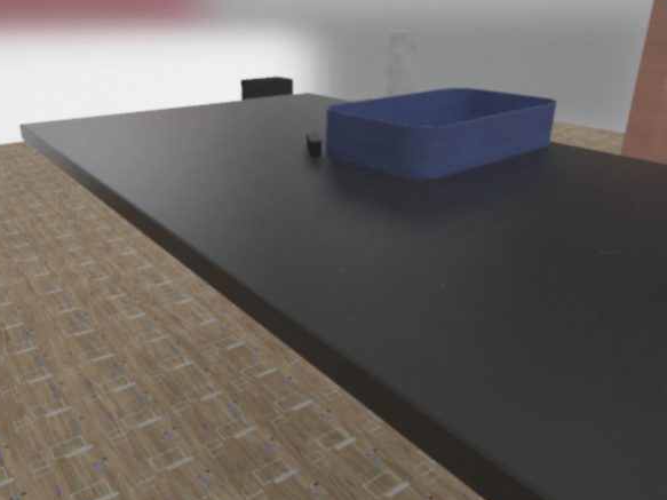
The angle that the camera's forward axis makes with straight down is 66 degrees.
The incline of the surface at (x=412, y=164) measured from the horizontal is 90 degrees.
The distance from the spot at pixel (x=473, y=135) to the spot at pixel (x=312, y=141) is 22.5cm.
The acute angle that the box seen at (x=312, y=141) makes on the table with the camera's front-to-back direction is 9 degrees.
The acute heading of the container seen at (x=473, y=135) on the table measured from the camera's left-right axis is 43 degrees.
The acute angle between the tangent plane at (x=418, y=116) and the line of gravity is 0 degrees.
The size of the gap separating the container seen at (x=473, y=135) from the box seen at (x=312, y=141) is 0.9cm.
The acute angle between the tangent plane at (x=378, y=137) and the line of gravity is 0 degrees.
